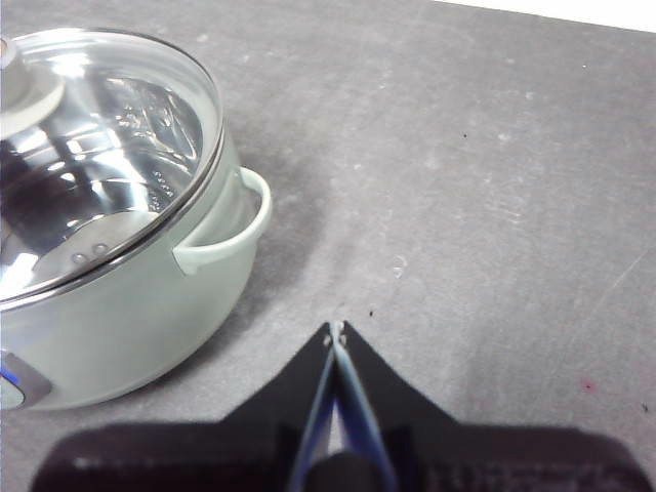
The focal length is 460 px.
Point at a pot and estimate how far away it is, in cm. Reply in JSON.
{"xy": [137, 158], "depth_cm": 39.3}
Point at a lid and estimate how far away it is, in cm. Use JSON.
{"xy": [110, 117], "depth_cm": 37.0}
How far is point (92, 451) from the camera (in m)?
0.053
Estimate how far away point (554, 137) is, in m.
0.476
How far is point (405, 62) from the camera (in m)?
0.570
